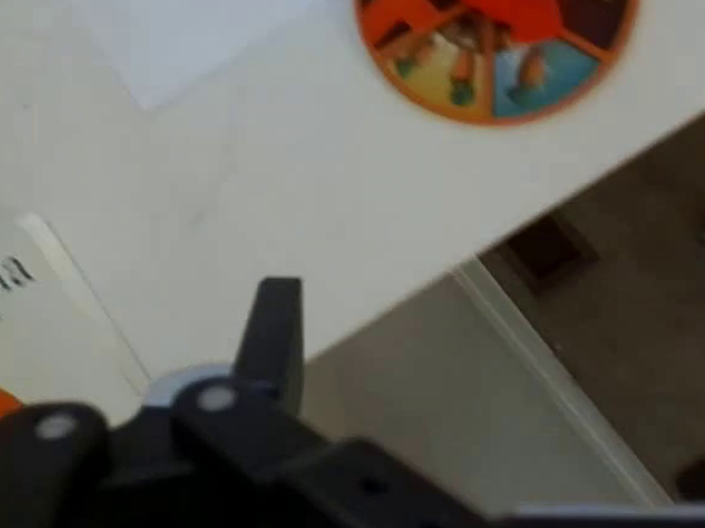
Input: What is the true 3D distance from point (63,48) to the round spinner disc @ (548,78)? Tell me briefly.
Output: Taking depth into account, point (63,48) and the round spinner disc @ (548,78) are 0.187 metres apart.
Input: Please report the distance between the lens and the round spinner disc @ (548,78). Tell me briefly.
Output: The round spinner disc @ (548,78) has a depth from the camera of 0.310 metres.
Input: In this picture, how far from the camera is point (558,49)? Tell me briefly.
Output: From the lens, point (558,49) is about 0.304 metres away.
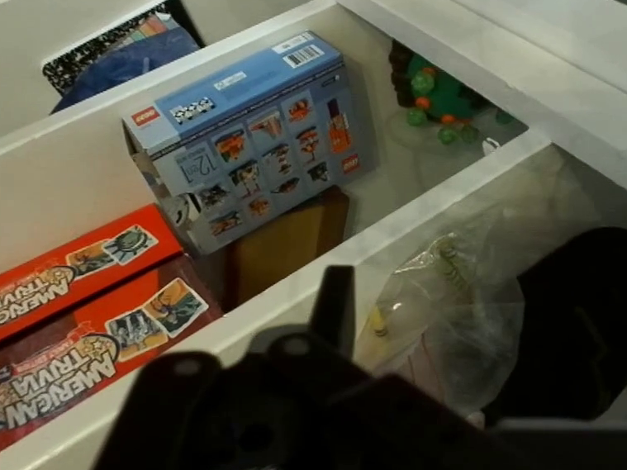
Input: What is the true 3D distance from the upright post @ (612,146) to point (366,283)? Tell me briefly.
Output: Taking depth into account, the upright post @ (612,146) and point (366,283) are 0.171 metres apart.
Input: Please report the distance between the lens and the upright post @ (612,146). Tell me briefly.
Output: The upright post @ (612,146) has a depth from the camera of 0.340 metres.
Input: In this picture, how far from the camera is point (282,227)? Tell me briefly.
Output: From the lens, point (282,227) is about 0.673 metres away.
